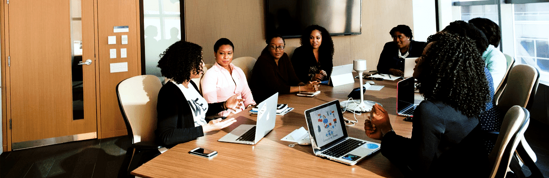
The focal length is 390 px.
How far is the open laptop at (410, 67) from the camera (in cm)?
372.9
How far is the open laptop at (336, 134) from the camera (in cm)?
177.8
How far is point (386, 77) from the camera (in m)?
4.08
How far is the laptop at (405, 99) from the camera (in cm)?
252.3
